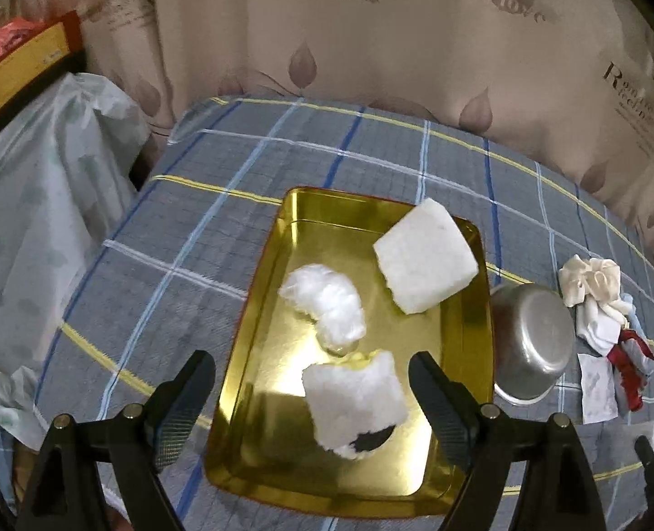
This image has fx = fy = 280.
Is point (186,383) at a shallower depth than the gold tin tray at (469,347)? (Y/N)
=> Y.
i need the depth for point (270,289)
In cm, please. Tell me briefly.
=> The z-distance from the camera to point (270,289) is 22.0 cm.
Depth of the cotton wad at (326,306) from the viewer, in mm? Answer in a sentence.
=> The cotton wad at (326,306) has a depth from the camera of 190 mm.
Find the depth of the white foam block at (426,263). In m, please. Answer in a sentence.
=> From the lens, the white foam block at (426,263) is about 0.207 m away.
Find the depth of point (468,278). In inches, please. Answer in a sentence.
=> In this image, the depth of point (468,278) is roughly 7.4 in.
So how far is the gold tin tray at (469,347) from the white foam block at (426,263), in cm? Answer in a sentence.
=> The gold tin tray at (469,347) and the white foam block at (426,263) sit about 7.7 cm from each other.
